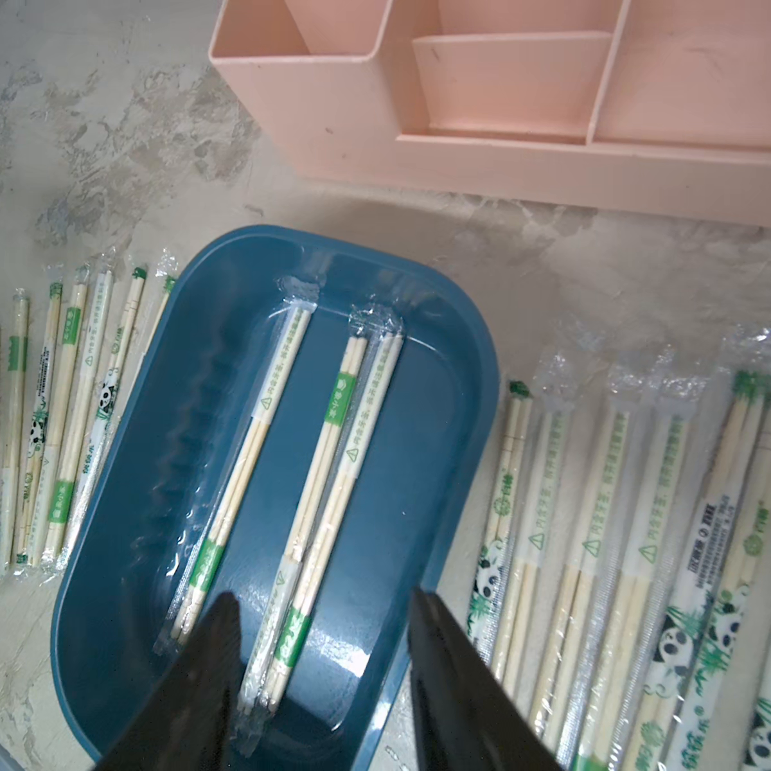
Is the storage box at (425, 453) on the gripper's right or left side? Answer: Right.
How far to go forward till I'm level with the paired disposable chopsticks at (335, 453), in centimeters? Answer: Roughly 13.9 centimeters.
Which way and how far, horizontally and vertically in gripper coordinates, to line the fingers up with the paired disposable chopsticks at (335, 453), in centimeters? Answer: The gripper should go 0.4 centimeters right and 5.4 centimeters down.
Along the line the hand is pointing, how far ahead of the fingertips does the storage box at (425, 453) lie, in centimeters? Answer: That'd be 12.7 centimeters.
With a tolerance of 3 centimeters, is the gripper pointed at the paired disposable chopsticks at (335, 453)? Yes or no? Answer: no
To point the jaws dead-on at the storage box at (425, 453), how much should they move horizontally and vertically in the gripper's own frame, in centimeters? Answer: To center the storage box at (425, 453) on the tool axis, the gripper moves 5.1 centimeters right and 4.5 centimeters down.
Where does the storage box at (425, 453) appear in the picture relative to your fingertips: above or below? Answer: In the picture, the storage box at (425, 453) is above the fingertips.
